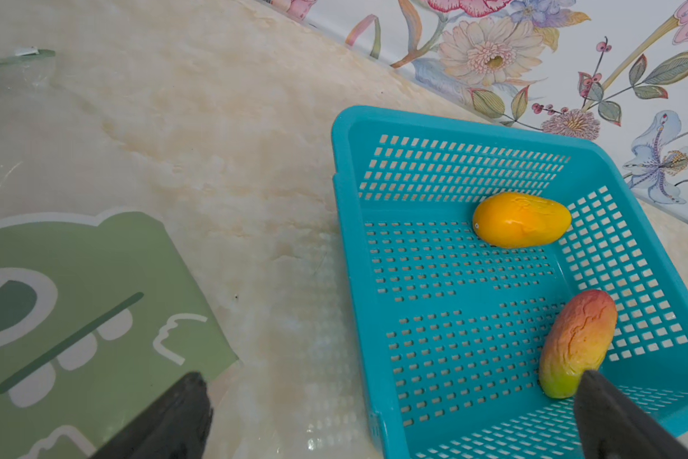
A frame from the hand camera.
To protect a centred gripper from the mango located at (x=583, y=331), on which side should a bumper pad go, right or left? Right.
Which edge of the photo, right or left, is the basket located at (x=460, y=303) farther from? Left.
